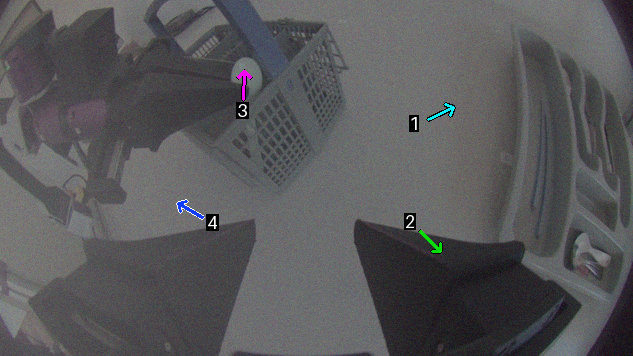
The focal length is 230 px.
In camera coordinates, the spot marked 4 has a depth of 29.8cm.
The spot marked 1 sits 22.7cm from the camera.
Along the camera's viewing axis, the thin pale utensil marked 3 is 14.9cm out.
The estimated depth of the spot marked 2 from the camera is 5.3cm.
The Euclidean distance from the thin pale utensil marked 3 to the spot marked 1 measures 23.7cm.
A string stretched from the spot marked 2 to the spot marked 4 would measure 33.9cm.
